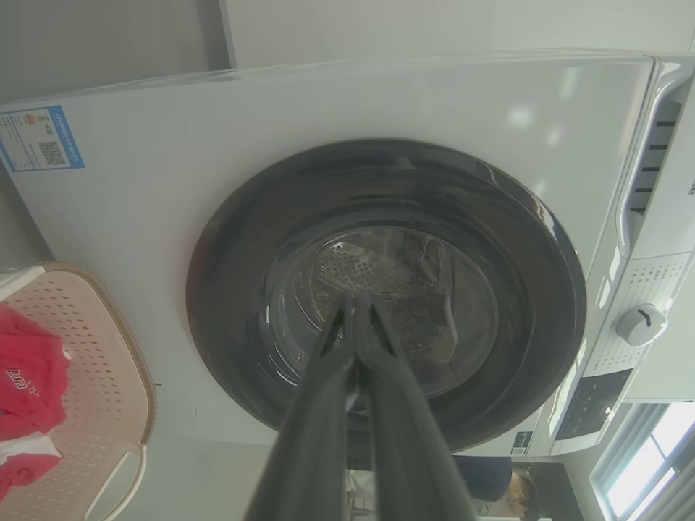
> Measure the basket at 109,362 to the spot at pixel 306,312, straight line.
Measured point to point, the basket at 109,362 and the spot at pixel 306,312 are 284 millimetres apart.
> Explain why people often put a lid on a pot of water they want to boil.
A lid traps heat and steam, so the water boils sooner.
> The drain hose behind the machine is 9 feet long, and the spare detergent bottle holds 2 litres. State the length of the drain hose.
9 feet
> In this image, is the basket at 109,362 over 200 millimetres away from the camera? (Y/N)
Y
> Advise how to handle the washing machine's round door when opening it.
Pull it gently from its edge and let it swing on its hinge without forcing it or pressing on the glass.
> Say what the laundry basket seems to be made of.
The laundry basket seems to be made of plastic.
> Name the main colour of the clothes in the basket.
The clothes are mostly red.
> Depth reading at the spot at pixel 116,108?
The spot at pixel 116,108 sits 384 millimetres from the camera.
